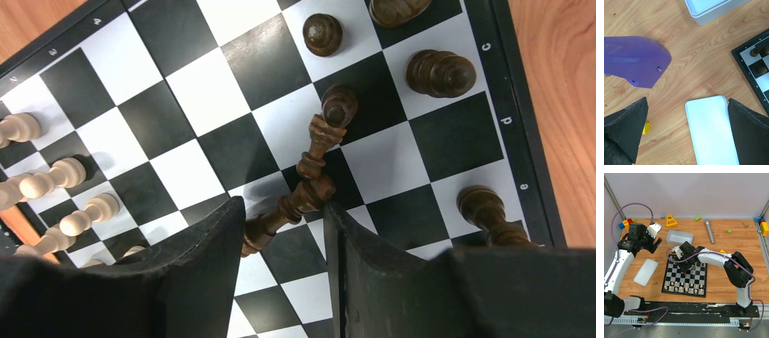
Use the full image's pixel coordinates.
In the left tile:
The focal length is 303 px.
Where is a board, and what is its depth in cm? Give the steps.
Position in the image: (210, 90)
Opposite edges: (43, 134), (535, 123)
Size in the image = sqrt((535 - 43)**2 + (134 - 123)**2) = 492 px
Real size ~ 24.4 cm
Depth = focal length * real size / size in the image = 303 * 24.4 / 492 = 15.0 cm
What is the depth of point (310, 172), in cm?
13.2
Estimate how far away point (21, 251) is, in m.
0.164
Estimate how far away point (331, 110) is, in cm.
11.7
